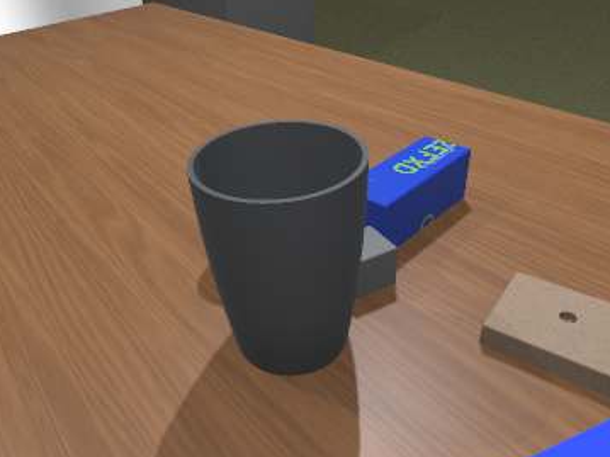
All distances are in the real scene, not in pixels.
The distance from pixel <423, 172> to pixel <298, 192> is 0.10 m.
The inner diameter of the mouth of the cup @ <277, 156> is 0.06 m.
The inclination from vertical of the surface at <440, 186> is 0°.
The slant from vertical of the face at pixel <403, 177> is 90°.
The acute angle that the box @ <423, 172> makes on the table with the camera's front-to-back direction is 45°.
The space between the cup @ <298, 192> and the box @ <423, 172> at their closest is 0.04 m.
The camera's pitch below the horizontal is 34°.
